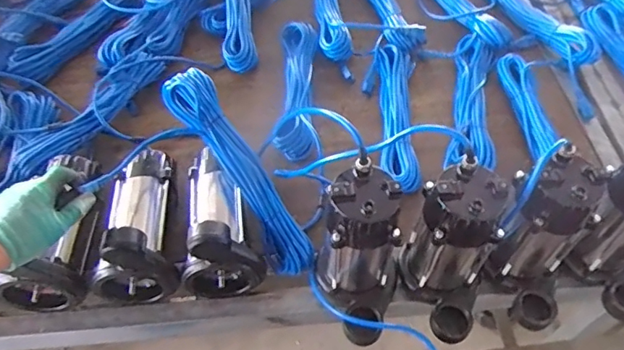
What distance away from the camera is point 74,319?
73.8cm

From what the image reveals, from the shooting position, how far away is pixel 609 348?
70.9 centimetres

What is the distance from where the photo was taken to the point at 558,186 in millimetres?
618

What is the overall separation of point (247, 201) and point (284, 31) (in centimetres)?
45.3

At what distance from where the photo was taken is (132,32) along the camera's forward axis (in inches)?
40.01

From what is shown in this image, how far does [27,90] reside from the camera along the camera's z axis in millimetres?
975

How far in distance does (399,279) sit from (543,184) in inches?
9.95

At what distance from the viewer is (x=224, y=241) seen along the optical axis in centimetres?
65.6

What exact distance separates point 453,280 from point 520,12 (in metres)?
0.715

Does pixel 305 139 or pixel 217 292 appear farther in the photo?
pixel 305 139

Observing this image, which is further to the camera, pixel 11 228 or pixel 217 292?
pixel 217 292

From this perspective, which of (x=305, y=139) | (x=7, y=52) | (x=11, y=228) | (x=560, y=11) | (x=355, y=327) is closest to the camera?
(x=11, y=228)

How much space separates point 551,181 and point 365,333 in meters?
0.317

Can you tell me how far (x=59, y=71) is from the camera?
1.029 metres

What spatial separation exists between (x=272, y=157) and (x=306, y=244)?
0.676 ft

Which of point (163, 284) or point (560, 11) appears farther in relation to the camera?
point (560, 11)

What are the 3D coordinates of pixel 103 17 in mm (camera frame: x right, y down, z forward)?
(-434, -329, 1055)

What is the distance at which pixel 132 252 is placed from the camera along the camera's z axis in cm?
66.0

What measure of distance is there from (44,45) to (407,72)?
0.728 m

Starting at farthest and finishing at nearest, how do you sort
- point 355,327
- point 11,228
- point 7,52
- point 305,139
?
1. point 7,52
2. point 305,139
3. point 355,327
4. point 11,228

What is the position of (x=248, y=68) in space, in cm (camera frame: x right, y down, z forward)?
(-13.0, -21.9, 103.9)

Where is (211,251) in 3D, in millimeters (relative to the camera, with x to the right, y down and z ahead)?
(-132, 101, 668)

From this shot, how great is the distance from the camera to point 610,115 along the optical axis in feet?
3.313
